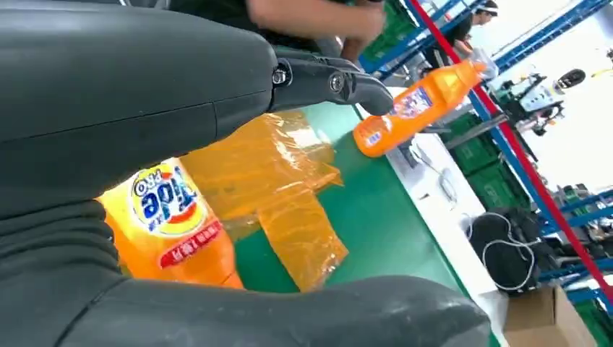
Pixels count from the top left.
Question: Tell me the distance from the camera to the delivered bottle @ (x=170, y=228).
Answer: 244 millimeters

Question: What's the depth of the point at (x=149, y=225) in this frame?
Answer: 237 millimeters

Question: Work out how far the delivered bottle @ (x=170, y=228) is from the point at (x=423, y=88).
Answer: 540 millimeters

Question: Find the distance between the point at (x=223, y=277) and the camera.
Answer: 264 millimeters

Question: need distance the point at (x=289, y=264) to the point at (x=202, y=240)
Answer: 179 millimeters

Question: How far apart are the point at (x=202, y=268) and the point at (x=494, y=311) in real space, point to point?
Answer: 813 millimeters

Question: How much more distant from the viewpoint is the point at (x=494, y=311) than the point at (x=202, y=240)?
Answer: 521 millimeters

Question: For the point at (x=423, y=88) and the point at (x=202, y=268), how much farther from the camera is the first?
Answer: 362 millimeters

